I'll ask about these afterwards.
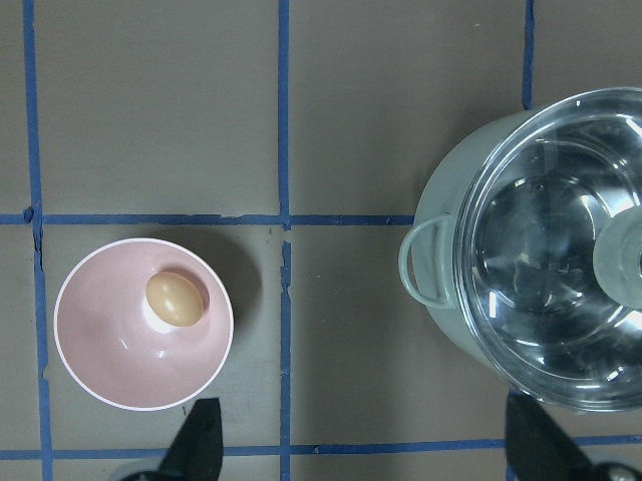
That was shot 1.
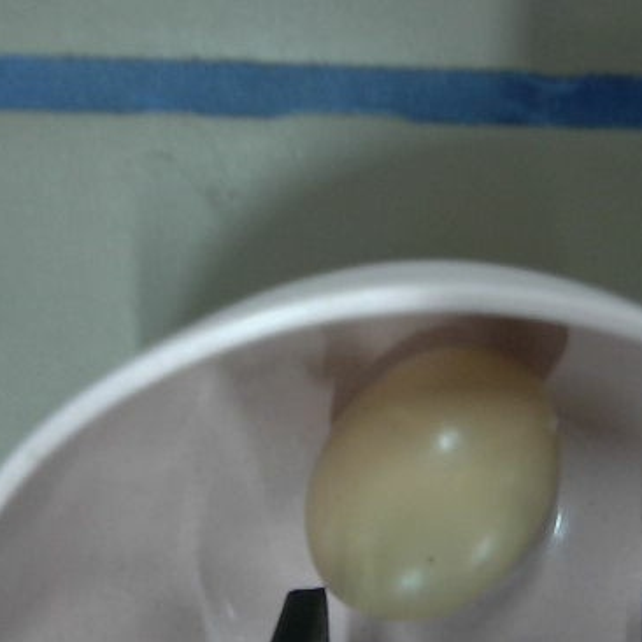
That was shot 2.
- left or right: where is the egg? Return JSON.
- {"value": "right"}
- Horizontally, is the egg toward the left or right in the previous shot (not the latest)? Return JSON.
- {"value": "left"}
